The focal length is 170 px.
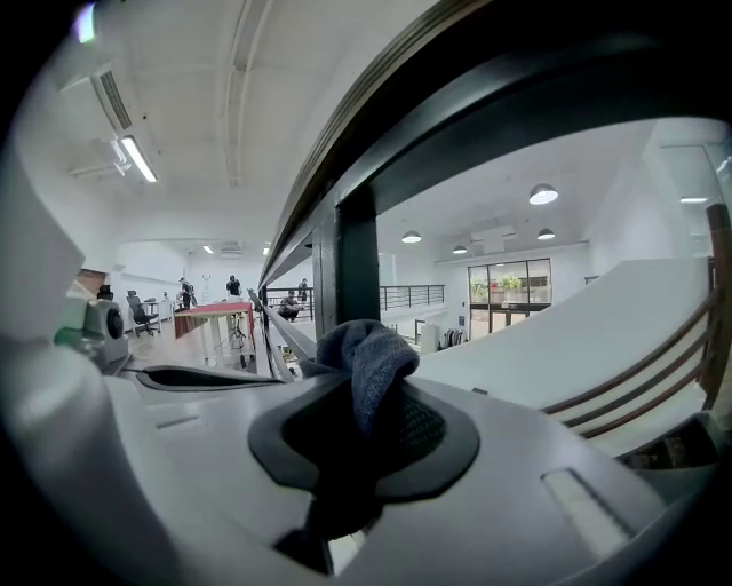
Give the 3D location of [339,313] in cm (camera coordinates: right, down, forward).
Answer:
(-2.3, 1.9, 12.5)

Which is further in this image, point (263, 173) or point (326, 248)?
point (263, 173)

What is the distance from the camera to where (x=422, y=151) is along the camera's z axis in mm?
71

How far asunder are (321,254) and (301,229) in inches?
2.91

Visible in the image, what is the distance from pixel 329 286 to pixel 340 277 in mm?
15

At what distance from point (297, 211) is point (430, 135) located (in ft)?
0.52

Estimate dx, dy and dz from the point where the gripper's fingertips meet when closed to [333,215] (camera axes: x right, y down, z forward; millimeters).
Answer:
(-21, -108, 19)

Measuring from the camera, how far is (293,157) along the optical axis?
2.73 m

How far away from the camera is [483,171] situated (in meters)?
2.95

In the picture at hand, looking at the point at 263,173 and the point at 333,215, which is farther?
the point at 263,173

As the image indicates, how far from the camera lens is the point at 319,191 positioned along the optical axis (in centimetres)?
14.3

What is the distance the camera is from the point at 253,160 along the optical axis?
2531 millimetres

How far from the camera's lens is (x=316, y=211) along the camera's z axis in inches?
5.99

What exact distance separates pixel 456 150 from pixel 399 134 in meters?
0.03

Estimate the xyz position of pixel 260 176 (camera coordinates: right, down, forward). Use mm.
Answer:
(-2400, -2431, 3013)

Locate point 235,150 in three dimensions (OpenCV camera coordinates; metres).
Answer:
(-2.410, -2.457, 2.105)

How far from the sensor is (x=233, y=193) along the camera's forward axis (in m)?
3.05

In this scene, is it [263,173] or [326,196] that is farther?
[263,173]

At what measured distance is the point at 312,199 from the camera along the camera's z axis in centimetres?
15.6

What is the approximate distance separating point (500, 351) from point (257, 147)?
4.48 metres

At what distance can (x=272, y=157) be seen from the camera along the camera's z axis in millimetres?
2599

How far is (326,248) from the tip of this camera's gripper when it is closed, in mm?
94

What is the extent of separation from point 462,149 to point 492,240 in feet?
20.62
